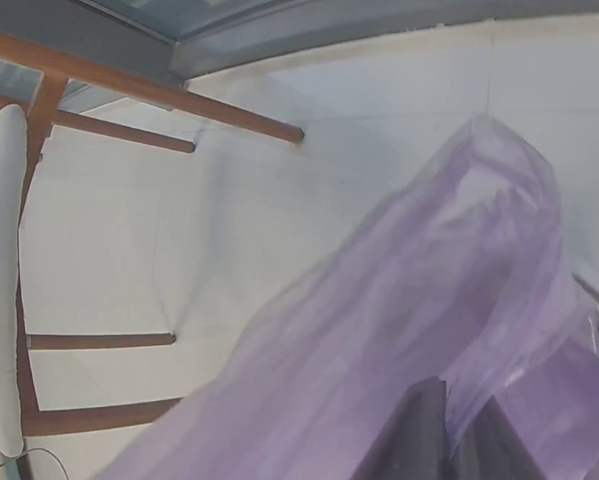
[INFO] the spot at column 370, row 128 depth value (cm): 53.4
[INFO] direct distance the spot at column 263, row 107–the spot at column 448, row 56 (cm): 36.2
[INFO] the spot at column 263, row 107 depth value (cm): 69.6
